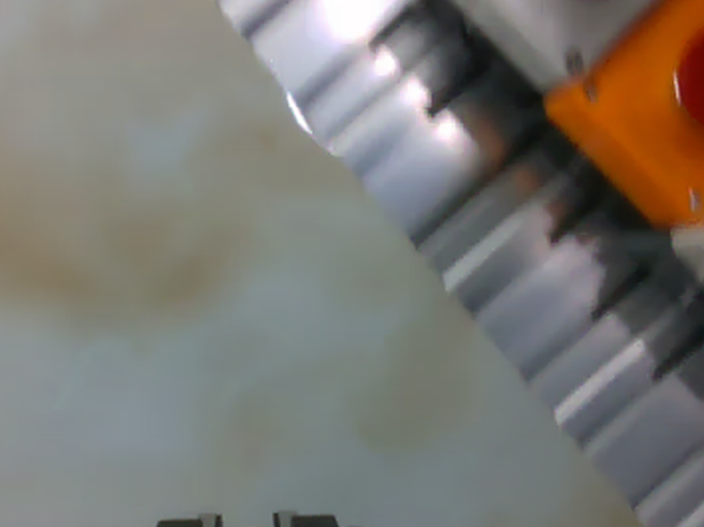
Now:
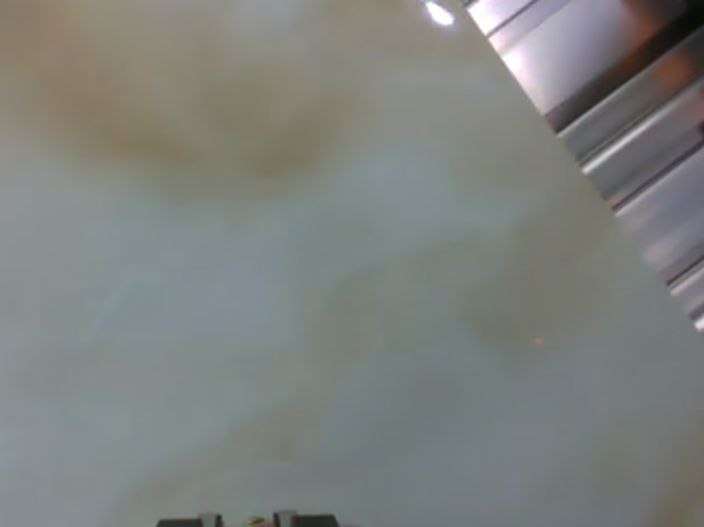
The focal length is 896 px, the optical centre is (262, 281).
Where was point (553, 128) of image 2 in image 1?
[414, 243]
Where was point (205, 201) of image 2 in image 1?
[111, 327]
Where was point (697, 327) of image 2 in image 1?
[556, 414]
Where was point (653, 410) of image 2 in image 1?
[524, 491]
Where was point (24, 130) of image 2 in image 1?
out of view
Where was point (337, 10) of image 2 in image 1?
[218, 155]
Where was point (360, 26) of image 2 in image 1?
[240, 167]
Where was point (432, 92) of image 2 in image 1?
[306, 220]
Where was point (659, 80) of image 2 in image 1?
[504, 199]
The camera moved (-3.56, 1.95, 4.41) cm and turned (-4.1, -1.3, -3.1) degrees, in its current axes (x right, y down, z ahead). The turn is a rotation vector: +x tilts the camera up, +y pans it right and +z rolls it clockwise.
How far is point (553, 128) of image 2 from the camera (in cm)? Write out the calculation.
Same point in image 1: (414, 243)
Lens distortion: small
Corrected for the turn = (414, 243) rotated by (4.1, 1.3, 3.1) degrees = (439, 187)
Shift in x = 439 - 553 = -114 px
Pixels from centre = 439 - 262 = 177 px
Depth = (focal length * move right - pixels from centre * move ahead) / shift = (896 * (-3.56) - 177 * 4.41) / (-114) = (-3189.76 - 780.57) / (-114) = -3970.33 / (-114) = 34.8 cm
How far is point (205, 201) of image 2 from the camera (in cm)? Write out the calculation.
Same point in image 1: (111, 327)
Lens distortion: small
Corrected for the turn = (111, 327) rotated by (4.1, 1.3, 3.1) degrees = (131, 255)
Shift in x = 131 - 205 = -74 px
Pixels from centre = 131 - 262 = -131 px
Depth = (focal length * move right - pixels from centre * move ahead) / shift = (896 * (-3.56) - (-131) * 4.41) / (-74) = (-3189.76 - (-577.71)) / (-74) = -2612.05 / (-74) = 35.3 cm
